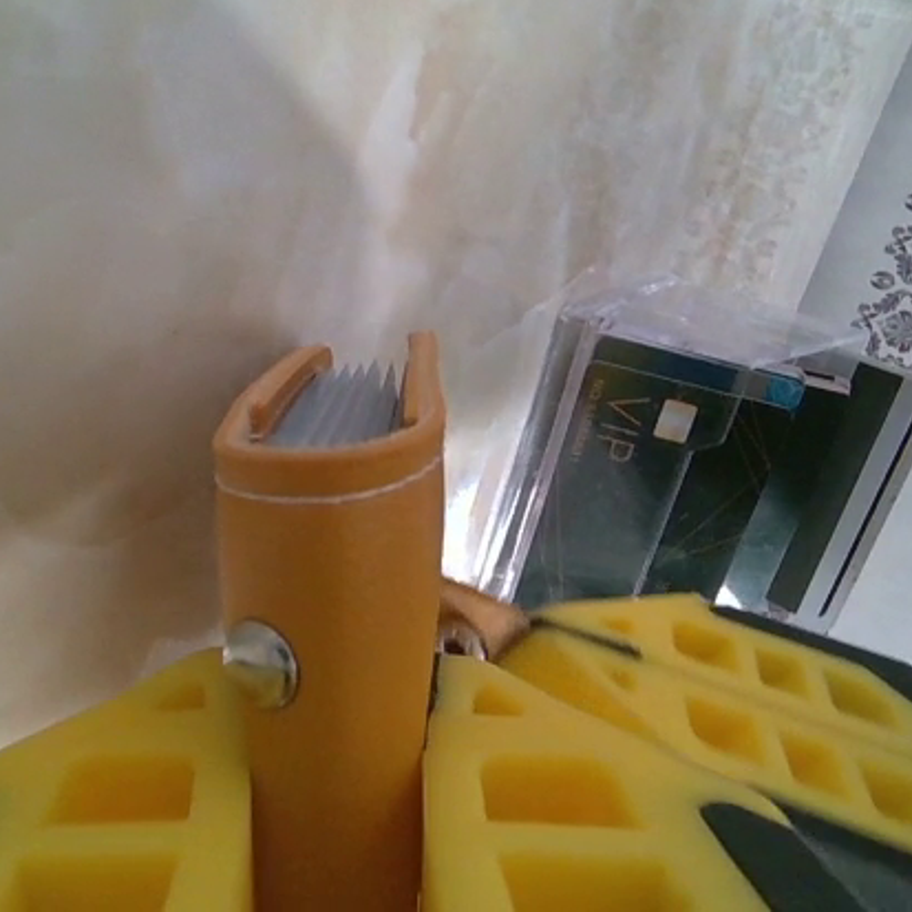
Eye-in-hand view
Prompt: the move, not forward, that aims the claw at the snap?
(a) 0.006 m left, 0.026 m down
(b) 0.006 m left, 0.026 m up
Response: (b) 0.006 m left, 0.026 m up

Prompt: How far vertically does the card holder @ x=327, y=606 sit from the gripper's forward line, in the gripper's own frame?
(a) 0.031 m up
(b) 0.031 m down
Response: (a) 0.031 m up

Prompt: Determine the left-right offset of the card holder from the fingertips. I need it in m.
Response: 0.001 m left.

